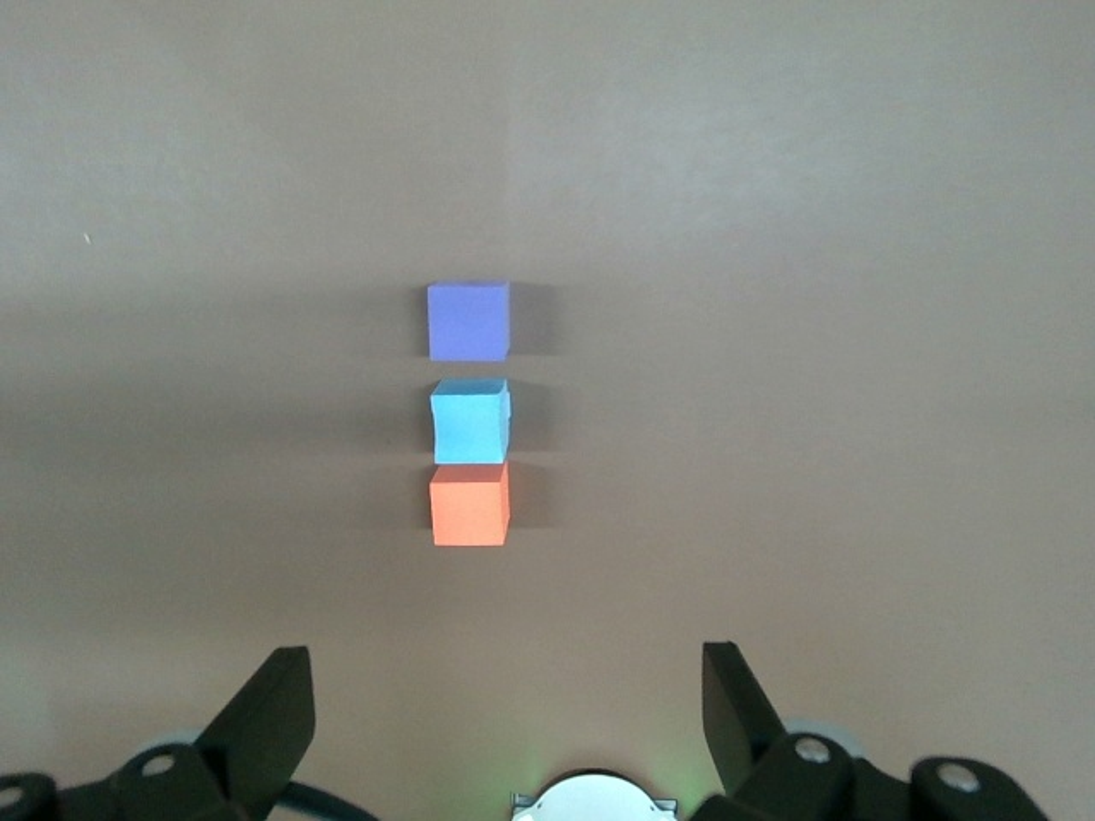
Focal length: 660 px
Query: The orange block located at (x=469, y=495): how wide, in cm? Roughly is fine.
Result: roughly 7 centimetres
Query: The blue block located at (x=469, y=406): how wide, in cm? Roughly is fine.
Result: roughly 6 centimetres
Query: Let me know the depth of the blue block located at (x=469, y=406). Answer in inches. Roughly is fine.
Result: roughly 22 inches
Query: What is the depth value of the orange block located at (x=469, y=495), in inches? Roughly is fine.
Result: roughly 22 inches
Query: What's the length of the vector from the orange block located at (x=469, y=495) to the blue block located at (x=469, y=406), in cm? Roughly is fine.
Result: roughly 8 centimetres
